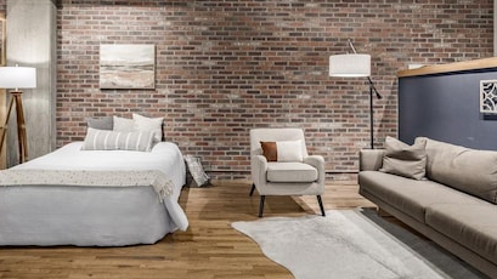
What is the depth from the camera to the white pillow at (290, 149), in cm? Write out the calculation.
Edge pixels: (277, 151), (303, 151)
True span parallel to the image plane ≈ 31.1 cm
Span in the image = 303 − 277 = 26 px
Focal length ≈ 400 px
Distance from the camera = focal length × true span ÷ span in the image = 400 × 31.1 ÷ 26 = 478.5 cm
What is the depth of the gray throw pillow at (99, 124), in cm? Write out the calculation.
Edge pixels: (86, 123), (113, 123)
True span parallel to the image plane ≈ 36.6 cm
Span in the image = 113 − 86 = 27 px
Distance from the camera = focal length × true span ÷ span in the image = 400 × 36.6 ÷ 27 = 542.2 cm
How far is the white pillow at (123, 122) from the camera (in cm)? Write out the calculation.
Edge pixels: (112, 123), (135, 124)
True span parallel to the image plane ≈ 30.3 cm
Span in the image = √((135 − 112)² + (124 − 123)²) = 23 px
Distance from the camera = focal length × true span ÷ span in the image = 400 × 30.3 ÷ 23 = 527.0 cm
